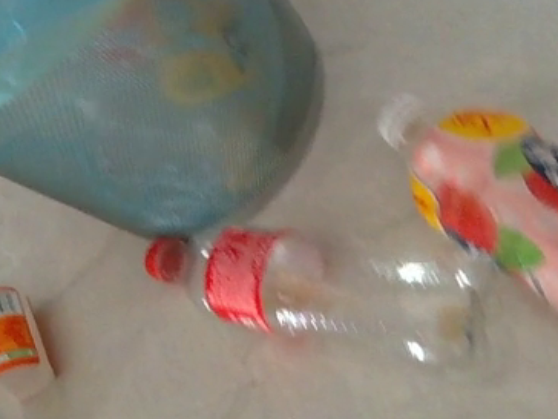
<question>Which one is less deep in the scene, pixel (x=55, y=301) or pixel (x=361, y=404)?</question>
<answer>pixel (x=361, y=404)</answer>
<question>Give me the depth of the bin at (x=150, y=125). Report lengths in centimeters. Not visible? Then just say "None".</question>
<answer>33.3 cm</answer>
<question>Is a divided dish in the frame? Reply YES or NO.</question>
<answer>NO</answer>
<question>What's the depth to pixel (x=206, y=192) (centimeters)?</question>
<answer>39.7 cm</answer>
